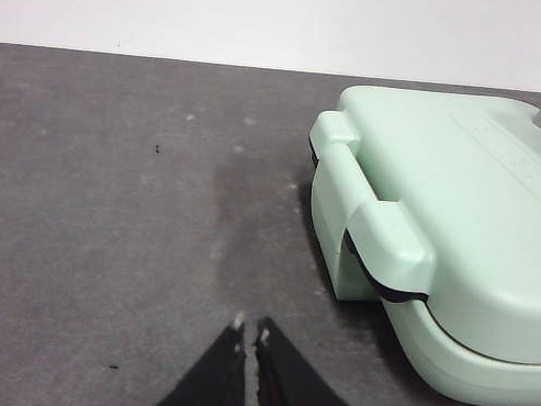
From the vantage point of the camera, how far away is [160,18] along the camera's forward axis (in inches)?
25.71

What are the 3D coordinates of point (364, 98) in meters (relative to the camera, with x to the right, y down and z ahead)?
(0.070, -0.077, 0.374)

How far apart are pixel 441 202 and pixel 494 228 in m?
0.028

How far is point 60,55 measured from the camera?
634mm

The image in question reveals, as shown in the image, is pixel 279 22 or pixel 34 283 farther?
pixel 279 22

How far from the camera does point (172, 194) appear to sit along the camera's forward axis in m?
0.390

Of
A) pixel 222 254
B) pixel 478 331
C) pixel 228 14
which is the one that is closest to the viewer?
pixel 478 331

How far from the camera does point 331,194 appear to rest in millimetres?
306

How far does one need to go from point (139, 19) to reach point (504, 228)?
0.556 meters

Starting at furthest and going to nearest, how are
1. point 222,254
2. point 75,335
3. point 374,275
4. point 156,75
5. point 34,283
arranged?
point 156,75 > point 222,254 > point 34,283 > point 75,335 > point 374,275

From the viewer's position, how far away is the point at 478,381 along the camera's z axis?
0.222m

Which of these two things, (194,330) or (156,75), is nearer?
(194,330)

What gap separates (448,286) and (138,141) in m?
0.327

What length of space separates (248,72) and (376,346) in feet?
1.560

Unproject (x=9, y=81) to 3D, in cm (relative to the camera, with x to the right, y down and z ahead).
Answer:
(-28.4, -13.2, 53.9)

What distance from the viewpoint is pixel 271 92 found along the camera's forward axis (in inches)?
24.47

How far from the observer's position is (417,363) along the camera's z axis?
23.9 cm

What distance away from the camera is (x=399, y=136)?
31.9cm

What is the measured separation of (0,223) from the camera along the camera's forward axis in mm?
330

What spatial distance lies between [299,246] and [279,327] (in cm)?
8.1

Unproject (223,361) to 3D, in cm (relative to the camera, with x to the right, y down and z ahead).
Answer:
(-0.9, 3.1, 9.6)

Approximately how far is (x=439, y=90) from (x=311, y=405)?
27.87 inches

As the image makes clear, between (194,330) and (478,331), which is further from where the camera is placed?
(194,330)
